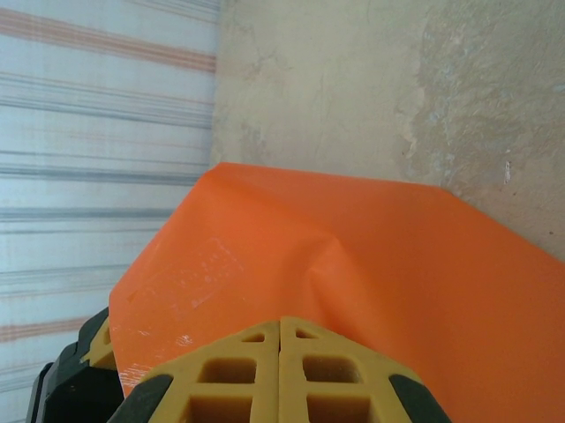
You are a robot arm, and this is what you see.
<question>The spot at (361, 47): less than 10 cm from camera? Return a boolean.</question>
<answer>False</answer>
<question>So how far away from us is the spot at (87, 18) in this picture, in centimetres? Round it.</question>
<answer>55 cm.</answer>
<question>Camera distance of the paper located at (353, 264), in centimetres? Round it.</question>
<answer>12 cm.</answer>
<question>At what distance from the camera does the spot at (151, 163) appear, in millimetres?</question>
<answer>659 mm.</answer>
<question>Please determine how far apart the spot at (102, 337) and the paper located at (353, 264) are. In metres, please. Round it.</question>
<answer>0.10 m.</answer>
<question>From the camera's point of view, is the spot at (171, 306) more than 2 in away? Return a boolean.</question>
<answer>True</answer>
